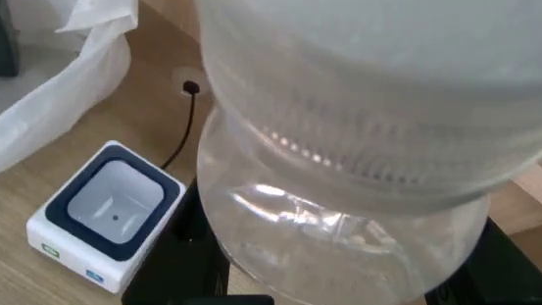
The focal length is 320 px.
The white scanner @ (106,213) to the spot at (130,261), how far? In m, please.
0.047 m
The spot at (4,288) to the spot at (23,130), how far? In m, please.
0.142 m
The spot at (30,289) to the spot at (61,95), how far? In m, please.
0.173 m
